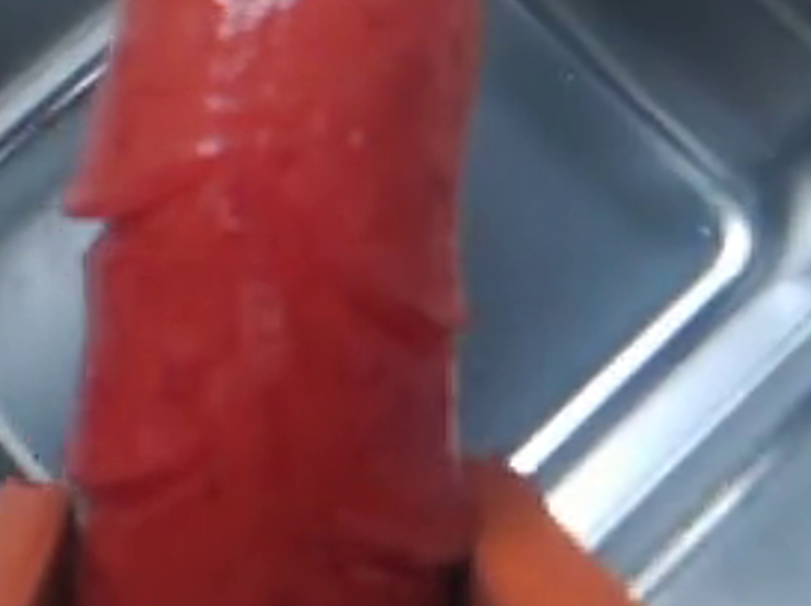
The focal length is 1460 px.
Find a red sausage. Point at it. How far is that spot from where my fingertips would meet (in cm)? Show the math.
Where the fingertips would meet: pixel (268, 601), depth ≈ 12.0 cm
Red sausage: pixel (262, 458), depth ≈ 9.3 cm
Ahead = object depth − fingertip depth = 9.3 − 12.0 = -2.7 cm
Right of the fingertips ≈ -0.1 cm
Down from the fingertips ≈ -1.7 cm
Distance = √(ahead² + right² + down²) = √((-2.7)² + (-0.1)² + (-1.7)²) = 3.2 cm
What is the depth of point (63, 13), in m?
0.249
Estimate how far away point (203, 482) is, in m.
0.094
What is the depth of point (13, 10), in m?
0.238
